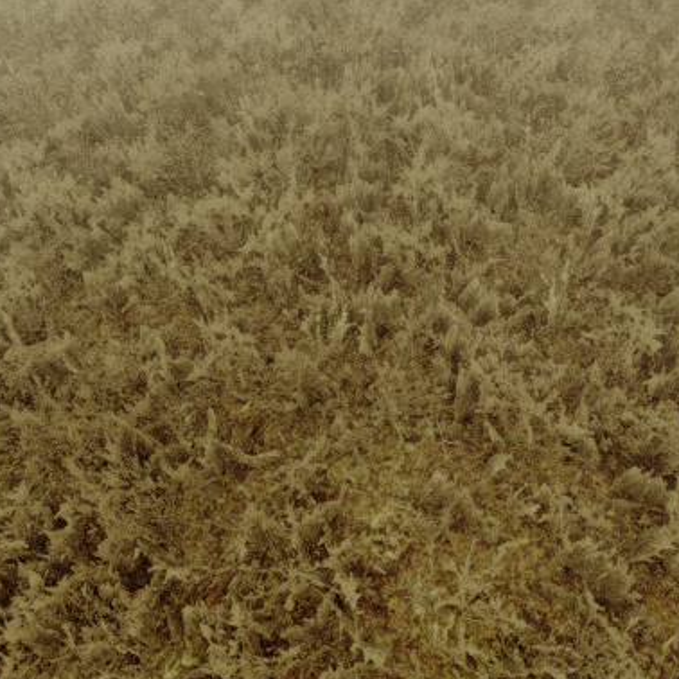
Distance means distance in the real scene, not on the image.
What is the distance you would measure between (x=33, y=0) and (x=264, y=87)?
339cm

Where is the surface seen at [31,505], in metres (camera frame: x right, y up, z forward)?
(-1.72, -0.91, 3.18)

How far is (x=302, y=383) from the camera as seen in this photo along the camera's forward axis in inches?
133

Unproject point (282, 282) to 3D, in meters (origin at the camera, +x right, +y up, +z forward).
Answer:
(-0.39, 0.39, 3.83)

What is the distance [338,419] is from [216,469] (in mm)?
734

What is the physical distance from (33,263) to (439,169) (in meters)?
2.85

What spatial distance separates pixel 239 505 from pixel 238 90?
3.63m

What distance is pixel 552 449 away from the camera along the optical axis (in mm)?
3081

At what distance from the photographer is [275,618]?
3.00 m

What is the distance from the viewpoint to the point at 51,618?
2780 millimetres

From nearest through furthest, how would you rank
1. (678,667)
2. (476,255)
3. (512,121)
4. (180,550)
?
(678,667)
(180,550)
(476,255)
(512,121)

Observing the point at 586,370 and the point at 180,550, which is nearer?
the point at 180,550

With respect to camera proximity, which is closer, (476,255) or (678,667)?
(678,667)

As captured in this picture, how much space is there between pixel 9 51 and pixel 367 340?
18.0 ft

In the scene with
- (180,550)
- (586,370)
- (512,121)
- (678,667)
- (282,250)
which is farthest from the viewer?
(512,121)

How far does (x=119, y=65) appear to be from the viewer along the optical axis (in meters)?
5.23

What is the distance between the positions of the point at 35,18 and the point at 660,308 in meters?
6.56

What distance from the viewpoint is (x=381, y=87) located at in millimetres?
4767

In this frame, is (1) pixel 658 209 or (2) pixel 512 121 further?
(2) pixel 512 121

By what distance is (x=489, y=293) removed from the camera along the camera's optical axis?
368 cm

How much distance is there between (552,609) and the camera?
2.95 m

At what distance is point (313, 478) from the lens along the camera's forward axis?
3339mm

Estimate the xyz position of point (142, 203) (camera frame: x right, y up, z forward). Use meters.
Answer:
(-1.57, 1.09, 4.36)
